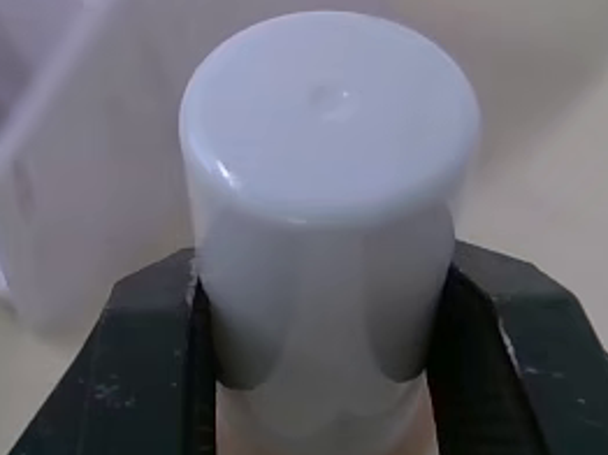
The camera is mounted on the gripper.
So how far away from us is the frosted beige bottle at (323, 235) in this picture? 7 centimeters
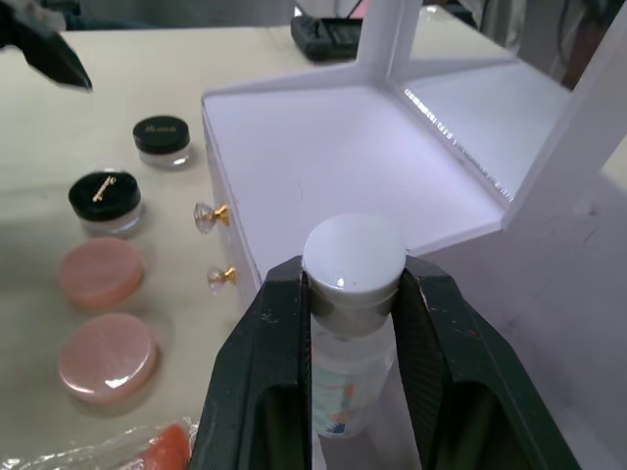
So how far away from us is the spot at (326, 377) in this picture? 11 centimeters
